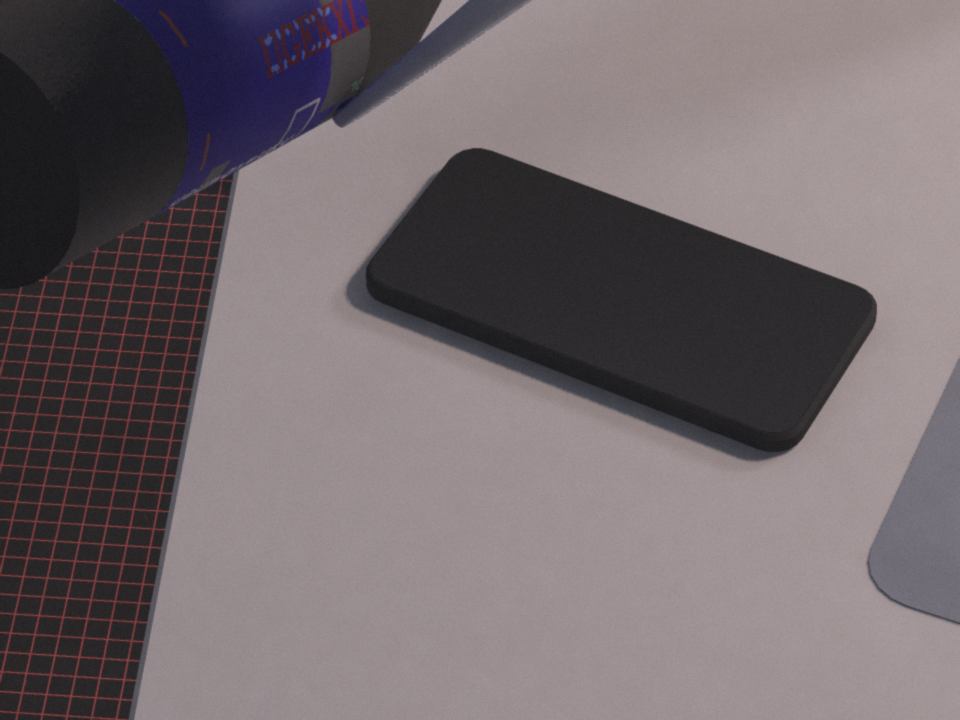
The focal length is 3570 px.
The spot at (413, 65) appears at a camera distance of 86 cm.
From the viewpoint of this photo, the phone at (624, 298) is 114 cm away.
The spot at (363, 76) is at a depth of 88 cm.
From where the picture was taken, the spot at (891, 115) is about 120 cm away.
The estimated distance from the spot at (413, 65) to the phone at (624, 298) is 29 cm.
